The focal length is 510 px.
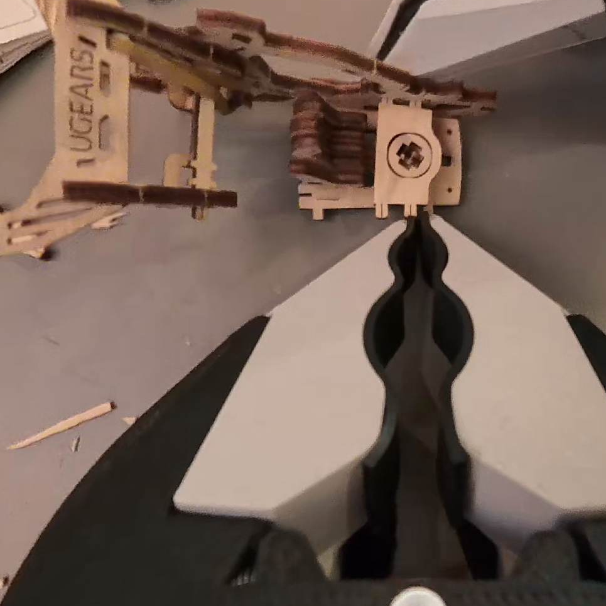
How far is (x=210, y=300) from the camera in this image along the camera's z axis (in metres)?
0.156

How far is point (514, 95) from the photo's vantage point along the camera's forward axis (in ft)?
0.500

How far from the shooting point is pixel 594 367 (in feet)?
0.247

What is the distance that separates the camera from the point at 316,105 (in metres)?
0.134

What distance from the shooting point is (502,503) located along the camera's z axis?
0.212ft

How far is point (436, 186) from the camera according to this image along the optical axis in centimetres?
14.4

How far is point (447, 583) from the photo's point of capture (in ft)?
0.170
